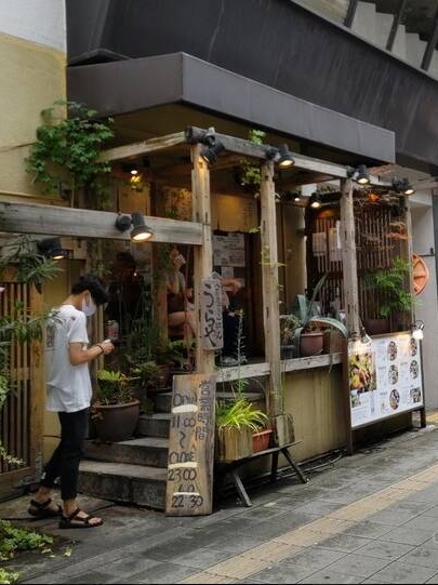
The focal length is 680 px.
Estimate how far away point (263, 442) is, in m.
7.09
